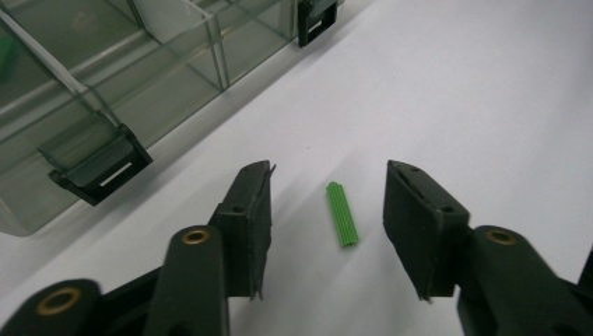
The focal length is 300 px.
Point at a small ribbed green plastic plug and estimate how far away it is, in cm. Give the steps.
Position in the image: (341, 213)
Edges: (331, 182), (350, 245)
Apparent span = √((350 - 331)² + (245 - 182)²) = 66 px
Actual span ≈ 2.6 cm
Depth = focal length · actual span / apparent span = 300 · 2.6 / 66 = 11.8 cm
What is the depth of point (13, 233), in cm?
10.4
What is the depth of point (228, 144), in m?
0.133
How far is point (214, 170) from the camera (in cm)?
12.7
